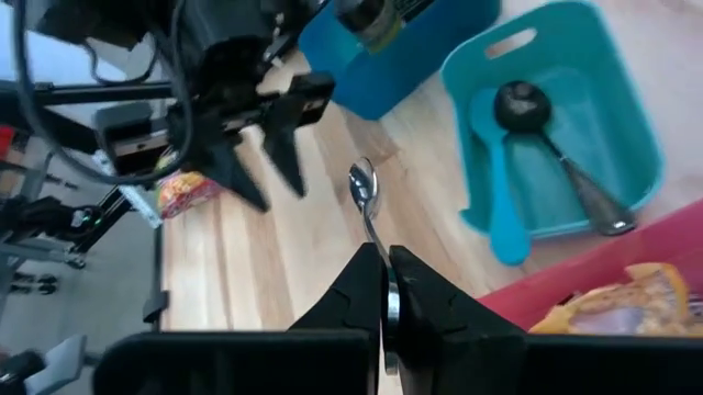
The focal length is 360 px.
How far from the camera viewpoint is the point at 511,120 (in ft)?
0.88

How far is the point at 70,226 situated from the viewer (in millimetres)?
690

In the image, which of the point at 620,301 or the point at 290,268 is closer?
the point at 620,301

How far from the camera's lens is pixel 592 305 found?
0.611 ft

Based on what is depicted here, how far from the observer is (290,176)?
272 millimetres

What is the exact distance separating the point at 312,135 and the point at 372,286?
0.38m

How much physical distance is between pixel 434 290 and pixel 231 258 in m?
0.41

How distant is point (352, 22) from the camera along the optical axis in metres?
0.31

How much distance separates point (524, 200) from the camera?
0.846ft

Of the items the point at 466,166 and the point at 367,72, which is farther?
the point at 367,72

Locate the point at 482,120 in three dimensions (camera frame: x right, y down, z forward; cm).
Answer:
(10.6, -6.4, 28.9)

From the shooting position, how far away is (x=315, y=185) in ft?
1.31

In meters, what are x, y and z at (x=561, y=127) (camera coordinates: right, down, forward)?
(0.154, -0.052, 0.259)

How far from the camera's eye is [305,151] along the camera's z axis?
0.43 metres

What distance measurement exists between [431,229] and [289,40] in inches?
14.59

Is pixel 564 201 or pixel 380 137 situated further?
pixel 380 137

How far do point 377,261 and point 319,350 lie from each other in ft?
0.19
